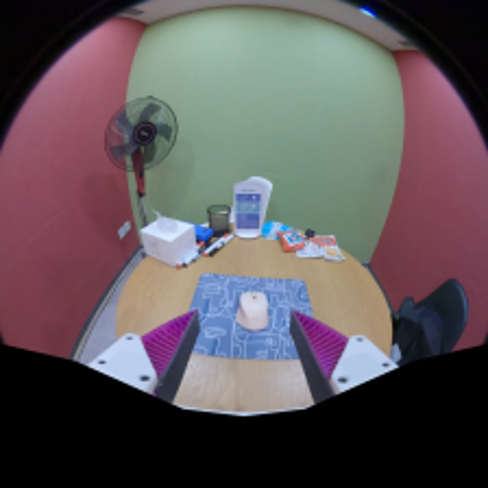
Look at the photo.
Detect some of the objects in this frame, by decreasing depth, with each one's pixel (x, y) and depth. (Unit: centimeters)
1. blue object: [271, 229]; 78.1 cm
2. black pedestal fan: [144, 131]; 76.1 cm
3. black mesh pen holder: [218, 216]; 68.3 cm
4. orange snack packet: [293, 240]; 67.5 cm
5. blue object: [203, 234]; 65.6 cm
6. white electronic device: [251, 194]; 65.2 cm
7. white tissue box: [168, 247]; 52.0 cm
8. blue patterned placemat: [214, 299]; 45.8 cm
9. white computer mouse: [253, 306]; 39.9 cm

